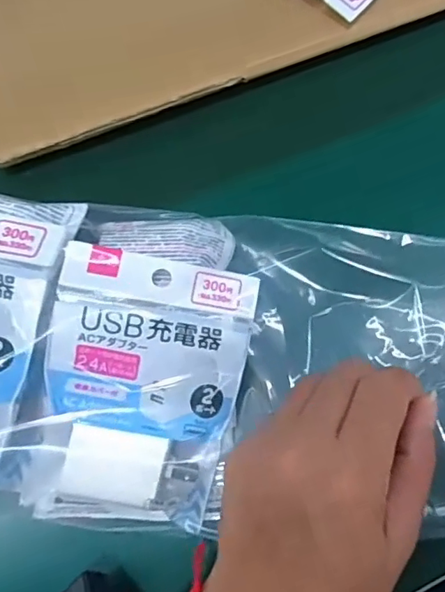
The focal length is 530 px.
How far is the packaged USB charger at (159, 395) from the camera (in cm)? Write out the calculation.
Opposite edges: (159, 221), (124, 520)
True span ≈ 15.3 cm
Span in the image = √((159 - 124)² + (520 - 221)²) = 301 px
Distance from the camera = focal length · true span / span in the image = 530 · 15.3 / 301 = 26.9 cm
